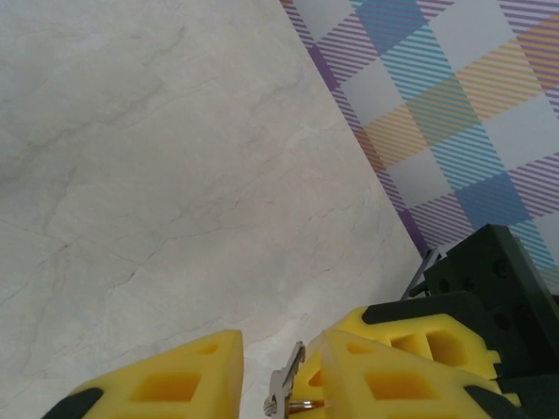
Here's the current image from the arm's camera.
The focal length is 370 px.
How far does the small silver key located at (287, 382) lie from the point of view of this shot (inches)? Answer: Close to 4.0 inches.
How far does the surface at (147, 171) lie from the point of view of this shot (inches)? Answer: Close to 13.4 inches.
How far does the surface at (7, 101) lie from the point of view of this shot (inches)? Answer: Close to 11.0 inches.
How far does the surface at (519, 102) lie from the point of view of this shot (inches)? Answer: Close to 21.1 inches.
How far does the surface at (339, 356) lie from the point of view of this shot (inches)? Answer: Close to 2.9 inches.
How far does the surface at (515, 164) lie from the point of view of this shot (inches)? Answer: Close to 22.4 inches.
